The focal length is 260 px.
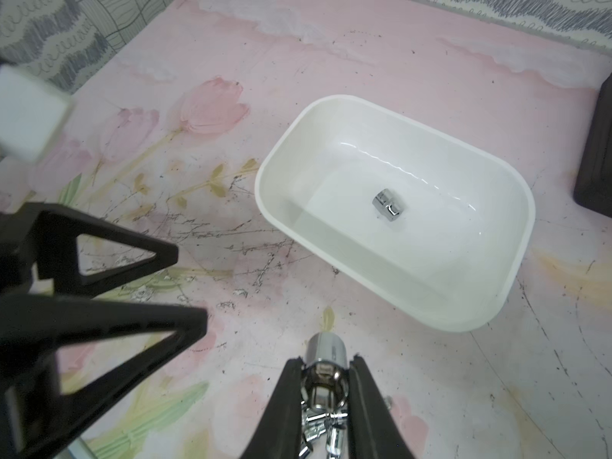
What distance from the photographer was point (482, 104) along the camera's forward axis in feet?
1.08

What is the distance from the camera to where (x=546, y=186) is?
279 mm

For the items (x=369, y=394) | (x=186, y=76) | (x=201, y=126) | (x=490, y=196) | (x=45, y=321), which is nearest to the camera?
(x=369, y=394)

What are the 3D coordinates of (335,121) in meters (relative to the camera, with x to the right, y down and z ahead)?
(0.037, -0.122, 0.310)

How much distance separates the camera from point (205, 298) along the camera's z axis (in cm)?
30.1

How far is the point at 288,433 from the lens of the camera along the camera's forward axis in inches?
2.54

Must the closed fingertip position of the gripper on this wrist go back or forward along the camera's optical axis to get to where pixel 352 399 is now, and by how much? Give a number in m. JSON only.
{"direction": "back", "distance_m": 0.019}

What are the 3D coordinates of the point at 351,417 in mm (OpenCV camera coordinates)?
(13, 51, 75)

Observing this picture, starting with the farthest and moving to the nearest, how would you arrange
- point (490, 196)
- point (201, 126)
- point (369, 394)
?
point (201, 126) → point (490, 196) → point (369, 394)

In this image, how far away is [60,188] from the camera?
0.39 metres

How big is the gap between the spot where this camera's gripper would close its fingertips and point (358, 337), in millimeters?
179

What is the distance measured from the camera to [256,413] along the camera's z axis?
9.94 inches

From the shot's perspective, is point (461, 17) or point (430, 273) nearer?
point (430, 273)

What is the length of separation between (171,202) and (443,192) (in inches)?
13.56

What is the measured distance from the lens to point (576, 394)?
215 millimetres

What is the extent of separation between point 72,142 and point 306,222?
39.3cm

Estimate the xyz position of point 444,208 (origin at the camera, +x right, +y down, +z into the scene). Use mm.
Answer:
(161, -23, 287)

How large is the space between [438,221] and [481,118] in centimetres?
15.6

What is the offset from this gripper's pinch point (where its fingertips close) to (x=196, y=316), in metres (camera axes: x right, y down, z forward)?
(-0.066, -0.005, 0.051)

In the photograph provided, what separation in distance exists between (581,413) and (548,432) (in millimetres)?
34

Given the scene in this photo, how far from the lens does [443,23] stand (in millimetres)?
395

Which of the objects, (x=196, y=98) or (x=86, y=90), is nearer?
(x=196, y=98)

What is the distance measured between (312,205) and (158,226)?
20.0cm

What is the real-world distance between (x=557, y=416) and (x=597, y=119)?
0.30m

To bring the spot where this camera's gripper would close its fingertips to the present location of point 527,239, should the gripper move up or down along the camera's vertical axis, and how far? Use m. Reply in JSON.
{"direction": "up", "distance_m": 0.042}

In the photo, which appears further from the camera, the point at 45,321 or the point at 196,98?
the point at 196,98

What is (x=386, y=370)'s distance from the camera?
246 millimetres
